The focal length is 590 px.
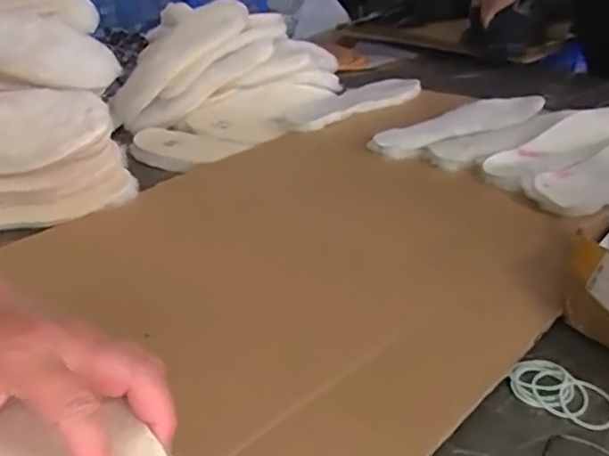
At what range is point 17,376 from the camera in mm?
266

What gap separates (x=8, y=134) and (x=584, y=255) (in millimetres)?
606

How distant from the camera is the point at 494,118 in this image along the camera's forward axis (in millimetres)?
876

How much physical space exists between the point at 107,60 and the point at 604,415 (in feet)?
2.255

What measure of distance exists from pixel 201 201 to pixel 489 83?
666 mm

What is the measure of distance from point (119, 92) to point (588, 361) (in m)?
0.810

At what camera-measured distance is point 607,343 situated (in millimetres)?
475

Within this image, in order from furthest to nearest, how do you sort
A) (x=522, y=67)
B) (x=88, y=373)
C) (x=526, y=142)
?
1. (x=522, y=67)
2. (x=526, y=142)
3. (x=88, y=373)

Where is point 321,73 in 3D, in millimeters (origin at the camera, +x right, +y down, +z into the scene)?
(30, -274, 1046)

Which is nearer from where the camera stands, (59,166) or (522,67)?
(59,166)

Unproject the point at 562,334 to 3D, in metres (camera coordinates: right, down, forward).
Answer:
(0.220, 0.091, 0.503)

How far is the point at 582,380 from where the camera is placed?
44.5 cm

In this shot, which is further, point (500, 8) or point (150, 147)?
point (500, 8)

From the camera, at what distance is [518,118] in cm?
86.4

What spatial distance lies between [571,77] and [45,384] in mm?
1192

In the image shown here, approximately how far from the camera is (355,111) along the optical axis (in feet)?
3.072

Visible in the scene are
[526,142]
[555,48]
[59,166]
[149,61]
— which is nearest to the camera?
[59,166]

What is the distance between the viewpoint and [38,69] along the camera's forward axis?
714 millimetres

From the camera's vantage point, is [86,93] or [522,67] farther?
[522,67]

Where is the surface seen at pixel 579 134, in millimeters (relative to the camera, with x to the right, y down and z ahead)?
(357, -122, 767)

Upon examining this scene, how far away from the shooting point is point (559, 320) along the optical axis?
0.506 metres

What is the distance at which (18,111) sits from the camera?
2.211 feet

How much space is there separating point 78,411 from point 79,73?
0.573 meters
